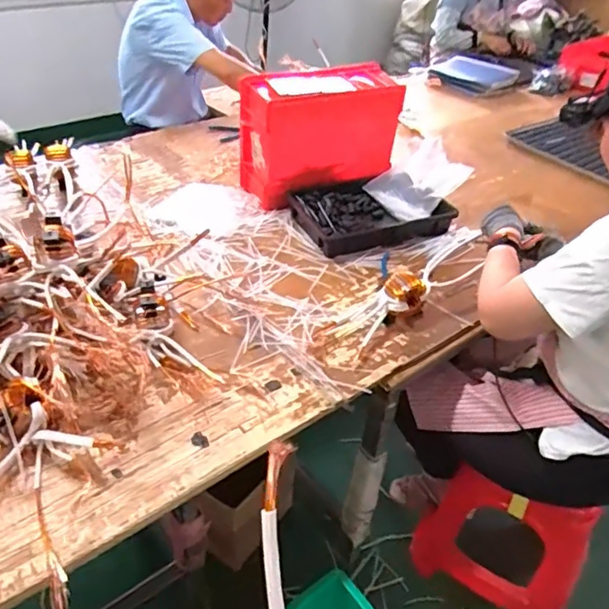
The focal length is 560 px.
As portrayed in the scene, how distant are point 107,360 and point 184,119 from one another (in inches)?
50.84

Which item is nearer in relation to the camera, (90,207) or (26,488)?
(26,488)

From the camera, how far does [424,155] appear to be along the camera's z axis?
4.669 feet

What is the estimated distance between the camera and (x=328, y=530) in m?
1.551

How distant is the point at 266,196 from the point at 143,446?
2.486 feet

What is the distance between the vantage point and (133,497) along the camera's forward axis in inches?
30.53

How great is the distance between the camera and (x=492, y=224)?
1.152 meters

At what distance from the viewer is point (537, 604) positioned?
1233 millimetres

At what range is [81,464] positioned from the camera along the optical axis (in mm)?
809

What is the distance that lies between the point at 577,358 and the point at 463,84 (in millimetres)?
1566

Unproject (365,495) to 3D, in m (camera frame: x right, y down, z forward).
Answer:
(0.139, 0.433, 1.252)

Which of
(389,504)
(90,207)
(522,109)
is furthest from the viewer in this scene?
(522,109)

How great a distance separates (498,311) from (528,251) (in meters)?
0.274

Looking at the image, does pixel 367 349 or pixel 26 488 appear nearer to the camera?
pixel 26 488

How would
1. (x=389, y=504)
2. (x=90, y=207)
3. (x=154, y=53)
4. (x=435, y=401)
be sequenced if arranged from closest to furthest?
(x=435, y=401) → (x=90, y=207) → (x=389, y=504) → (x=154, y=53)

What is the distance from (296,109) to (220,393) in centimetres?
70.7

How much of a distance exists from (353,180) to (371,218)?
0.365 ft

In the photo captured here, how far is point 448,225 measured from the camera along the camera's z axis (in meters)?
1.365

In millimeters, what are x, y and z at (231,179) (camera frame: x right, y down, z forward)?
(-208, -357, 1597)

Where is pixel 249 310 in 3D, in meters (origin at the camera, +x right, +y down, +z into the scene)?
(-0.108, 0.012, 1.095)

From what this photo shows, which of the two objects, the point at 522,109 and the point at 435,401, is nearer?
the point at 435,401

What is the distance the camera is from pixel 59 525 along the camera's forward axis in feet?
2.421

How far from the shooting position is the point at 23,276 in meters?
0.885
